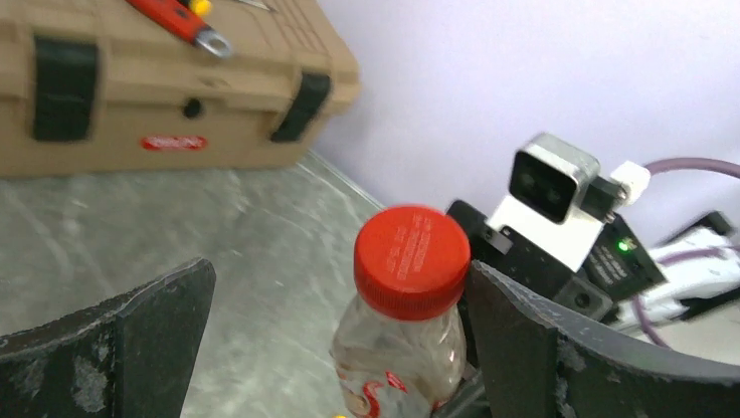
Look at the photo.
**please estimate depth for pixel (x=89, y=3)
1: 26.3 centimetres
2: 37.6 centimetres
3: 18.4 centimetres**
2

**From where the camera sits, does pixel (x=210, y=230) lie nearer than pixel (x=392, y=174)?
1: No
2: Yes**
2

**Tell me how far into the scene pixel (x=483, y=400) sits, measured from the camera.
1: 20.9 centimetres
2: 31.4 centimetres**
1

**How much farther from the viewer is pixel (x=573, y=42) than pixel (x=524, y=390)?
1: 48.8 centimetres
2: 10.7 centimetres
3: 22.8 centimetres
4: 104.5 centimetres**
1

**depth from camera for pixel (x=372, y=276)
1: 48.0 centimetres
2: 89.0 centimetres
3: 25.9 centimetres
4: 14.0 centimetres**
4

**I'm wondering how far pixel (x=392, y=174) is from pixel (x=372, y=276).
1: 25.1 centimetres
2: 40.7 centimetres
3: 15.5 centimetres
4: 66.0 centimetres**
4

